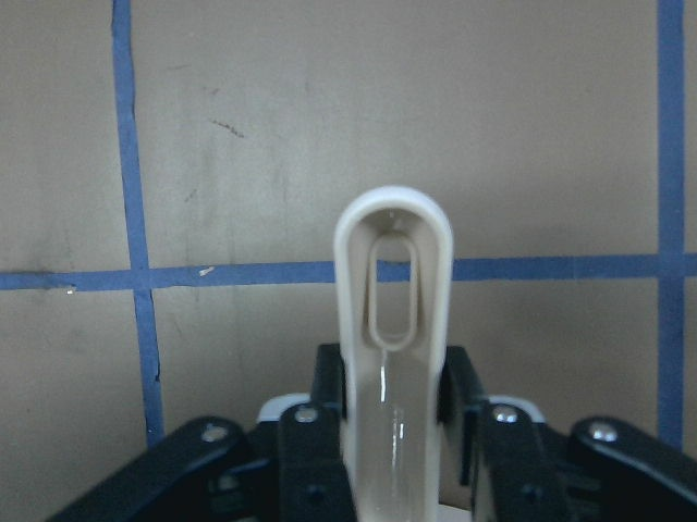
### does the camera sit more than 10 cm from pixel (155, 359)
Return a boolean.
True

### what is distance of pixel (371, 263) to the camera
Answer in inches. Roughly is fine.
6 in

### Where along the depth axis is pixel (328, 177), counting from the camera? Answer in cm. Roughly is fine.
22 cm

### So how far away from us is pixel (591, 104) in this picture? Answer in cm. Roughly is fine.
20 cm

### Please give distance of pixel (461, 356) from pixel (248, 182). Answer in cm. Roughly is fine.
13 cm

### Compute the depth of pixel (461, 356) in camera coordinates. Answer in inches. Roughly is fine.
6 in

